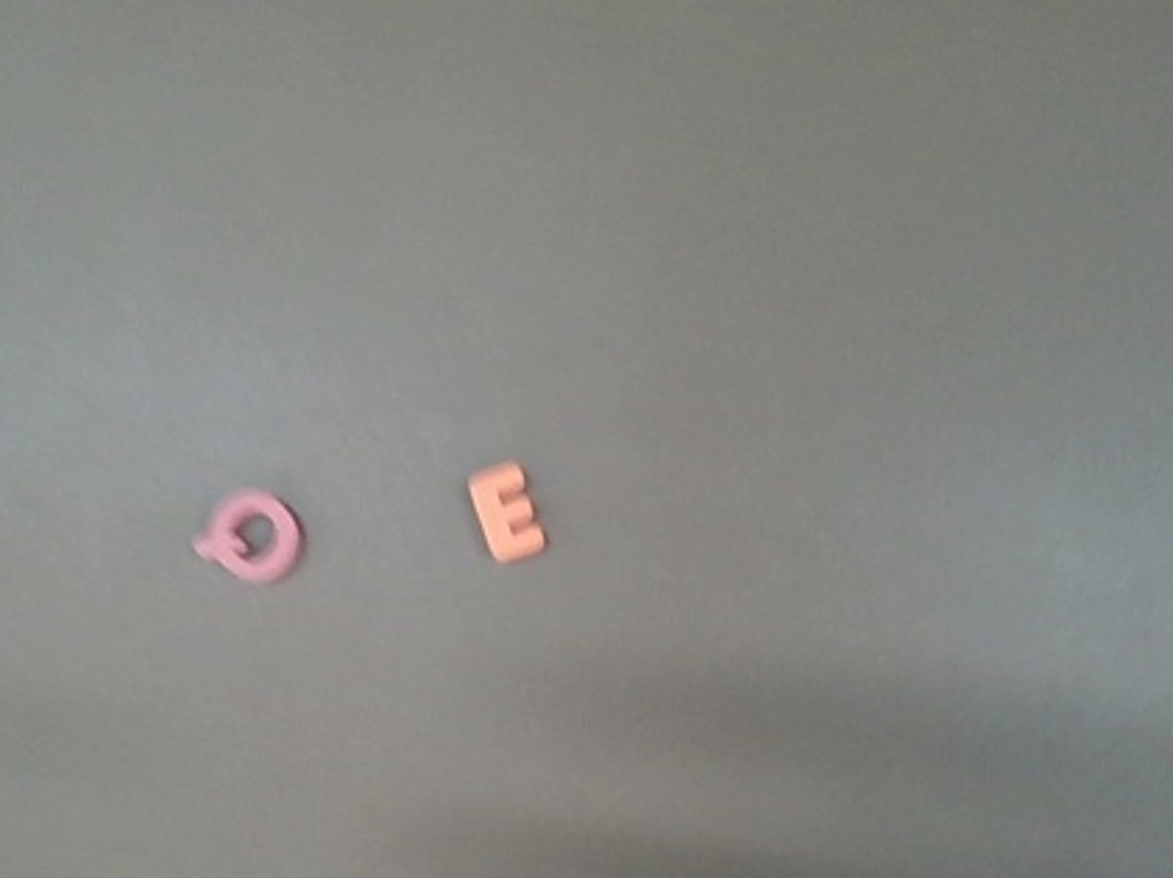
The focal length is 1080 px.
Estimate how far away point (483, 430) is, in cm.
40.7
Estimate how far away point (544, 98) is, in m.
0.402
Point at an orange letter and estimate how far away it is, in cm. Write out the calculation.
Pixel: (497, 489)
Endpoints: (493, 470), (520, 557)
Span in pixels = √((520 - 493)² + (557 - 470)²) = 91 px
Real span ≈ 3.4 cm
Depth = focal length × real span / span in pixels = 1080 × 3.4 / 91 = 40.4 cm
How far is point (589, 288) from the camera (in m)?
0.404
